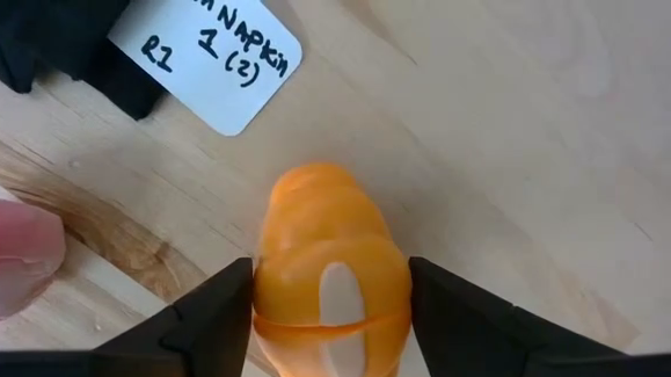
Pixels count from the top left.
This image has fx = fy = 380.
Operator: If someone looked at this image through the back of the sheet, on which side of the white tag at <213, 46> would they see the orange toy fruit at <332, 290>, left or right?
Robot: Left
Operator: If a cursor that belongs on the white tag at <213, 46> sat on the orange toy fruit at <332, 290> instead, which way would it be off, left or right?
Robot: Right
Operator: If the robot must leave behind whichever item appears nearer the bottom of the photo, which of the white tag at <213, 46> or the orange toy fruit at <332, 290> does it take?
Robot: The white tag
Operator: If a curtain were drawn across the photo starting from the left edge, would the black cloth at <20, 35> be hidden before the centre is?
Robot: Yes
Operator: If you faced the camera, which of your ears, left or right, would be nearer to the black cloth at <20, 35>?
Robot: Right
